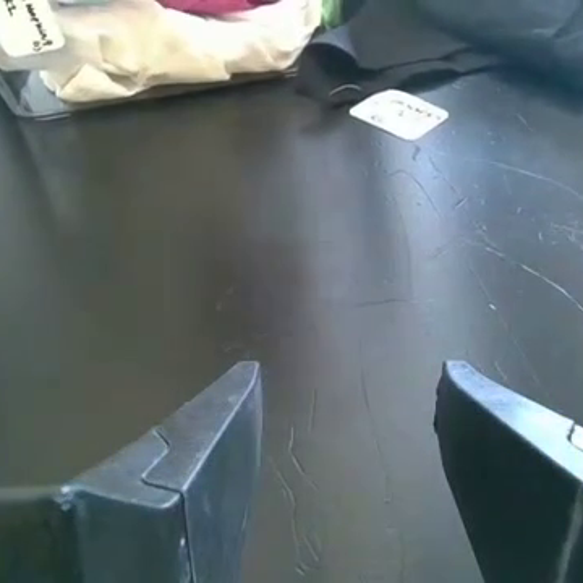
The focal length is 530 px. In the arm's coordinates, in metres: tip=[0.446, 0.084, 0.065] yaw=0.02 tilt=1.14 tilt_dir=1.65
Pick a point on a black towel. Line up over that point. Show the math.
Black towel: at (486, 39)
Spot straight below the gripper: (365, 513)
Offset right in the image ≈ 0.101 m
Offset up in the image ≈ 0.283 m
Image right, in the arm's axes = (cos(yaw), sin(yaw)) = (cos(0.02), sin(0.02)) = (1.000, 0.020)
Image up, in the arm's axes = (-sin(yaw), cos(yaw)) = (-0.020, 1.000)
Move = offset right × image right + offset up × image up = 0.101 × (1.000, 0.020) + 0.283 × (-0.020, 1.000) = (0.095, 0.285) m
Target = tip + move = (0.446, 0.084) + (0.095, 0.285) = (0.541, 0.369) m
Distance to move = √(0.095² + 0.285²) = 0.300 m
Lined up to begin with (within 0.02 m)? 0.300 ≥ 0.02, so no
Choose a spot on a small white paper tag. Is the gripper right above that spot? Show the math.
Small white paper tag: at (399, 112)
Spot straight below the gripper: (365, 513)
Offset right in the image ≈ 0.039 m
Offset up in the image ≈ 0.226 m
Image right, in the arm's axes = (cos(yaw), sin(yaw)) = (cos(0.02), sin(0.02)) = (1.000, 0.020)
Image up, in the arm's axes = (-sin(yaw), cos(yaw)) = (-0.020, 1.000)
Move = offset right × image right + offset up × image up = 0.039 × (1.000, 0.020) + 0.226 × (-0.020, 1.000) = (0.034, 0.227) m
Target = tip + move = (0.446, 0.084) + (0.034, 0.227) = (0.480, 0.311) m
Distance to move = √(0.034² + 0.227²) = 0.230 m
Lined up (within 0.02 m)? 0.230 ≥ 0.02, so no
